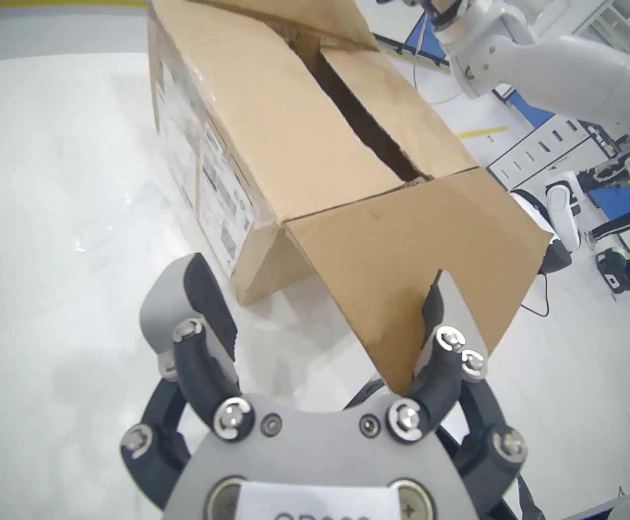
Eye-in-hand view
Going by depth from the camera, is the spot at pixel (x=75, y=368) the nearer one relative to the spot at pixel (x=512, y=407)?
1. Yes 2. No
1
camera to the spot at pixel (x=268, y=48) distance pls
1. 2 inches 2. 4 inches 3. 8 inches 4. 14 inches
3
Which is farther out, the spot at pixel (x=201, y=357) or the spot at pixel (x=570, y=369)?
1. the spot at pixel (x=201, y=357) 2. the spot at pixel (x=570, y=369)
2
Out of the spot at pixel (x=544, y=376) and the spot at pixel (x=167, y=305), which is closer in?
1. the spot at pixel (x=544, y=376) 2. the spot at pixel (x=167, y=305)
2
